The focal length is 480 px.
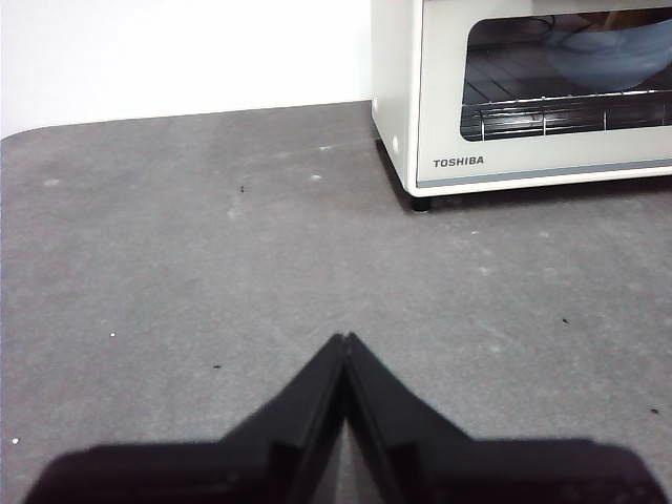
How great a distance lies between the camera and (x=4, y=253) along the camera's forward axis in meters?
0.40

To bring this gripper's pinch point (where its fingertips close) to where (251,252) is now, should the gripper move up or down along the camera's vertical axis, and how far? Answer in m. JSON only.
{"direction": "up", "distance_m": 0.030}

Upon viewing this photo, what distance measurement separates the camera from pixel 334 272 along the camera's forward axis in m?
0.35

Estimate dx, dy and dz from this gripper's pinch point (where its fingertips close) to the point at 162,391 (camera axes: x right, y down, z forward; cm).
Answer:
(-10.3, 4.8, 14.6)

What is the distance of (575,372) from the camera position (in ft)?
0.87

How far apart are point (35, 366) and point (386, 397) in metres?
0.28

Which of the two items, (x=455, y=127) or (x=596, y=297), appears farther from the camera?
(x=455, y=127)

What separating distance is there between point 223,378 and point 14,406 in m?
0.11

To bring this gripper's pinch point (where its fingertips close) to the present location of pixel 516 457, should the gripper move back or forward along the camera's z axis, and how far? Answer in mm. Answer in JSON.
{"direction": "back", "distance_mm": 69}

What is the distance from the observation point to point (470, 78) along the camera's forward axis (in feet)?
1.13

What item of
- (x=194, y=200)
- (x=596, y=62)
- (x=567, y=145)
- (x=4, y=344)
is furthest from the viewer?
(x=194, y=200)

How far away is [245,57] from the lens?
643 millimetres

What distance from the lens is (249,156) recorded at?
1.796 feet

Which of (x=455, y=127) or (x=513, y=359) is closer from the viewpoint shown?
(x=513, y=359)

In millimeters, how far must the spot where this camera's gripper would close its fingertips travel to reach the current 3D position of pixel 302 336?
180

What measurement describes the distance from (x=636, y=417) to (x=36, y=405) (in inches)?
12.52

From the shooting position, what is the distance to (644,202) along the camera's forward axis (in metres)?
0.42

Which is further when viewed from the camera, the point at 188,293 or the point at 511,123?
the point at 511,123

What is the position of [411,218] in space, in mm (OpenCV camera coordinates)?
(58, -30, 414)

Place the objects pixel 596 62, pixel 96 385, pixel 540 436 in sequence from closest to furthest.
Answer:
pixel 540 436
pixel 96 385
pixel 596 62

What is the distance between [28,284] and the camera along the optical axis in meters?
0.36

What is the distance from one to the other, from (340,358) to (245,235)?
0.30m

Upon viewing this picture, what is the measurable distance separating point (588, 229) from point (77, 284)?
0.40 metres

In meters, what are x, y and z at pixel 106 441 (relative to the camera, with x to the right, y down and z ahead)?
(-0.120, 0.096, 0.243)

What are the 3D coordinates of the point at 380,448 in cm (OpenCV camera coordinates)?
(0.6, 3.2, 7.7)

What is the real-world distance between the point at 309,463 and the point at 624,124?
15.97 inches

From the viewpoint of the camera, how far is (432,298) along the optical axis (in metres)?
0.33
